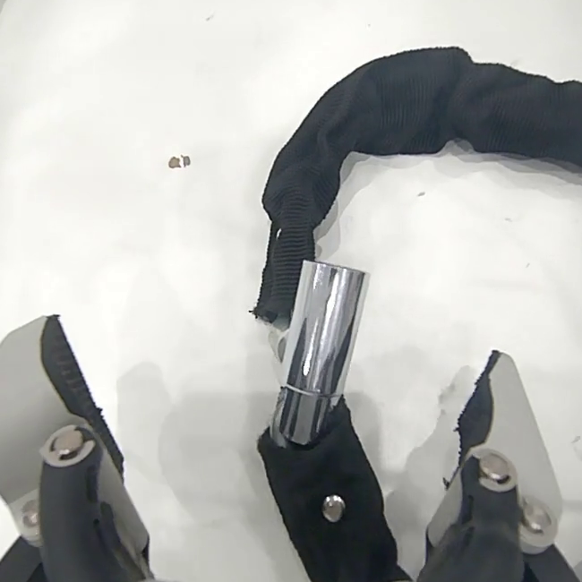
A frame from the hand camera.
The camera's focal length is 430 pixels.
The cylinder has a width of 1.7 centimetres.
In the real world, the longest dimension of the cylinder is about 4.7 centimetres.
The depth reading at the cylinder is 10.8 centimetres.
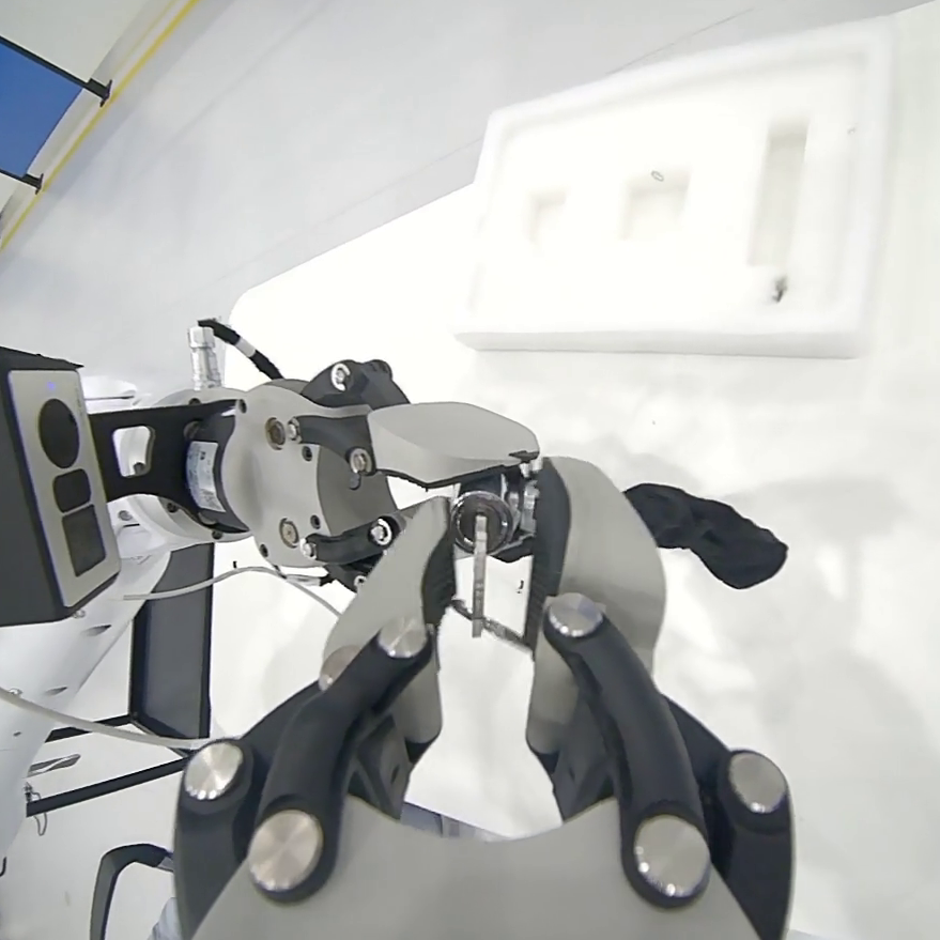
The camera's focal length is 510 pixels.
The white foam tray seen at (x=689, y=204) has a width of 21.5 centimetres.
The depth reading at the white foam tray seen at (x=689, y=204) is 35.2 centimetres.
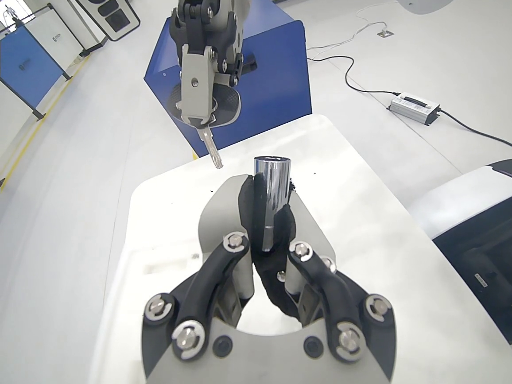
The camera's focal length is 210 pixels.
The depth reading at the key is 17.3 centimetres.
